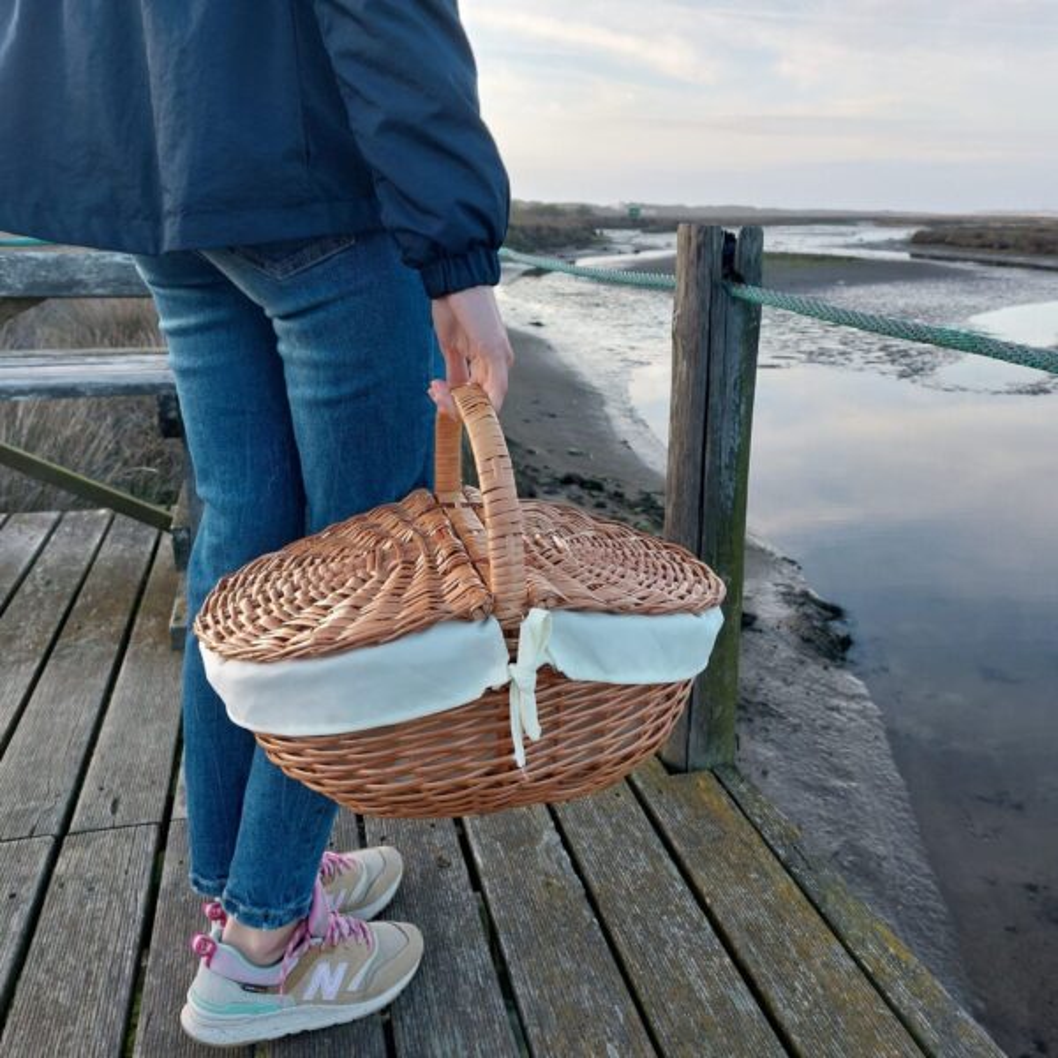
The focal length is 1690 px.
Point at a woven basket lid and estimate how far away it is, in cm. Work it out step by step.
Position in the image: (448, 565)
Opposite edges: (205, 602), (697, 559)
Size in pixels = √((697 − 205)² + (602 − 559)²) = 494 px
Physical size ≈ 44.3 cm
Depth = focal length × physical size / size in pixels = 1690 × 44.3 / 494 = 151.6 cm
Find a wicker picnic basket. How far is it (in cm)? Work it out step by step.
Position in the image: (454, 596)
Opposite edges: (210, 665), (718, 618)
Size in pixels = √((718 − 210)² + (665 − 618)²) = 510 px
Physical size ≈ 44.6 cm
Depth = focal length × physical size / size in pixels = 1690 × 44.6 / 510 = 147.8 cm
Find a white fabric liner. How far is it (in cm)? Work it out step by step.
Position in the image: (461, 670)
Opposite edges: (224, 702), (718, 632)
Size in pixels = √((718 − 224)² + (702 − 632)²) = 499 px
Physical size ≈ 42.1 cm
Depth = focal length × physical size / size in pixels = 1690 × 42.1 / 499 = 142.6 cm
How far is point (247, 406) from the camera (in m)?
1.662
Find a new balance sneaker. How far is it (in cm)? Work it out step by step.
Position in the image: (300, 979)
Opposite edges: (180, 1013), (422, 944)
Size in pixels = √((422 − 180)² + (1013 − 944)²) = 252 px
Physical size ≈ 26.6 cm
Depth = focal length × physical size / size in pixels = 1690 × 26.6 / 252 = 178.4 cm
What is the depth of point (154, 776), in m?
2.330
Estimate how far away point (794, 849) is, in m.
2.130
